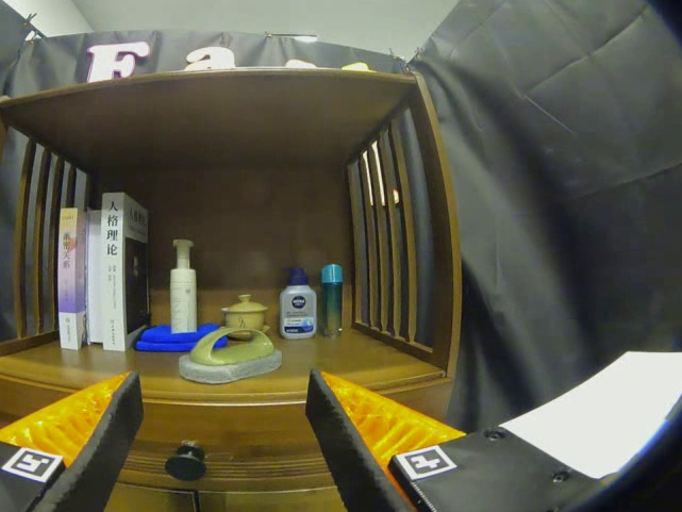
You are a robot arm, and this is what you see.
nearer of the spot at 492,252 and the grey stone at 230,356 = The grey stone at 230,356.
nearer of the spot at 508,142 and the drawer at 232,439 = The drawer at 232,439.
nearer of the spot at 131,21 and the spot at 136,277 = The spot at 136,277.
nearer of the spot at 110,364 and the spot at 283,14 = The spot at 110,364.
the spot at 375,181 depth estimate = 56.1 cm.
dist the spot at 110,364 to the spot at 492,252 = 107.9 cm.
